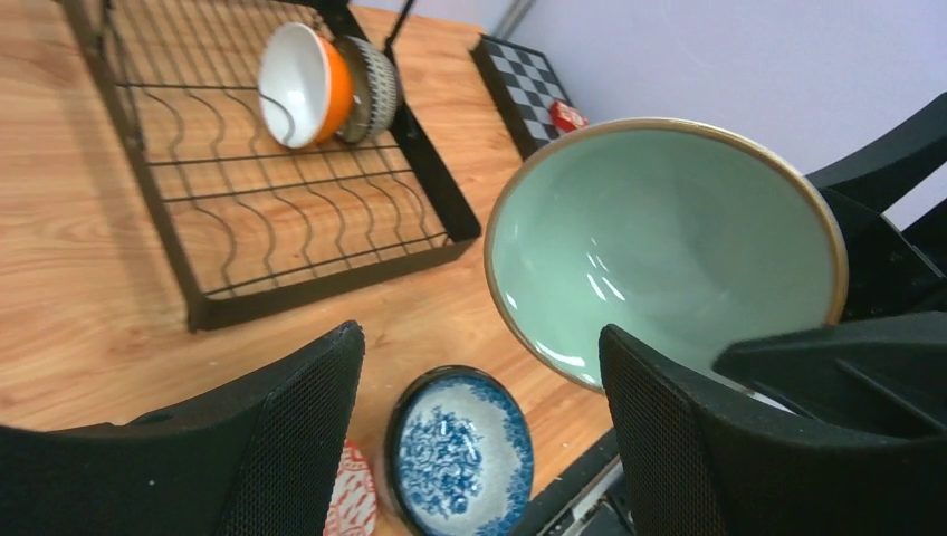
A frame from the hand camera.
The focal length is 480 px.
Exercise: find the lateral displacement from the fingertips to the dish rack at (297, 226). Use mm. Use signs: + is right.
-187

The pale green bowl at (662, 231): nearer than 200 mm to the end effector's fingertips? Yes or no?
Yes

Tool tip moves 500 mm along its heading. Still short of the dish rack afterwards? Yes or no?
No

How far is the dark patterned bowl at (455, 468) from the end effector fingertips (mm)?
270

